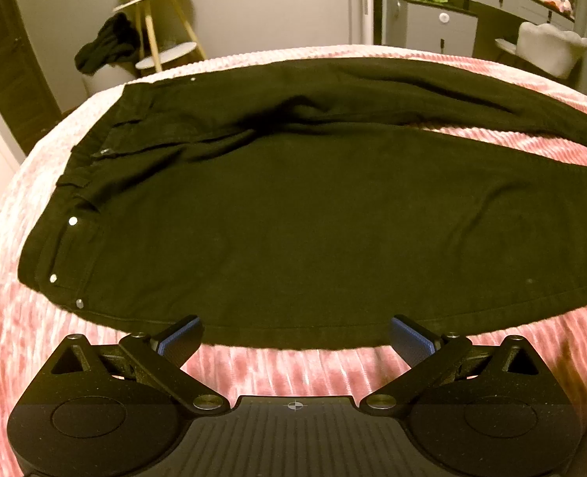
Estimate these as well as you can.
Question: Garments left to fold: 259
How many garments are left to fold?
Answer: There are 259 garments left to fold.

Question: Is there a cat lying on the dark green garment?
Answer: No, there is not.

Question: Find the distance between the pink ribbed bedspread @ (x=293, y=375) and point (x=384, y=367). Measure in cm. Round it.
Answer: roughly 6 cm

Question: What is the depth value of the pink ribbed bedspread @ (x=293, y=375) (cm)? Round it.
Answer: roughly 17 cm

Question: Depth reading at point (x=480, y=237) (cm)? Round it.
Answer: roughly 21 cm

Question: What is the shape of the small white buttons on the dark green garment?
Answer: The buttons are round.

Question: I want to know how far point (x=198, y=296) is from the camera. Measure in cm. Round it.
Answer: roughly 20 cm

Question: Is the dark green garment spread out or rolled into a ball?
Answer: The garment is spread out.

